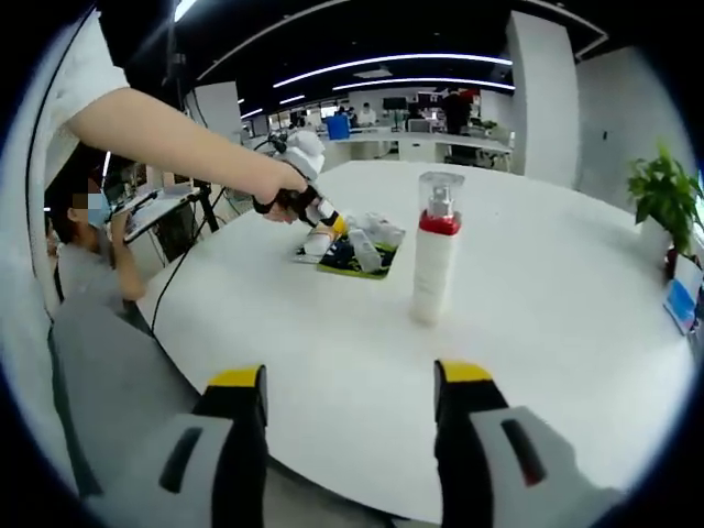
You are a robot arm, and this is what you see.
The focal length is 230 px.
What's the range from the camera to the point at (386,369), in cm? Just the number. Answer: 21.5
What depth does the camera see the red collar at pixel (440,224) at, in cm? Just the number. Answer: 18.8
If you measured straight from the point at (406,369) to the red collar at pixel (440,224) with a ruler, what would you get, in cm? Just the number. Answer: 14.4
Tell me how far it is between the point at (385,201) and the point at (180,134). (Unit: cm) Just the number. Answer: 50.0
